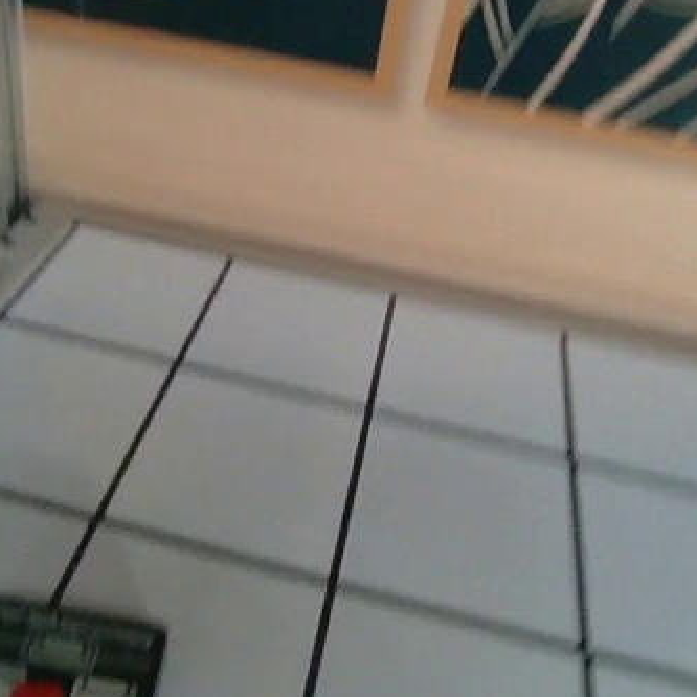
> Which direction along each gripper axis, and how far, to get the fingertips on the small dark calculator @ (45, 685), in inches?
left by 3 in, down by 7 in, forward by 4 in
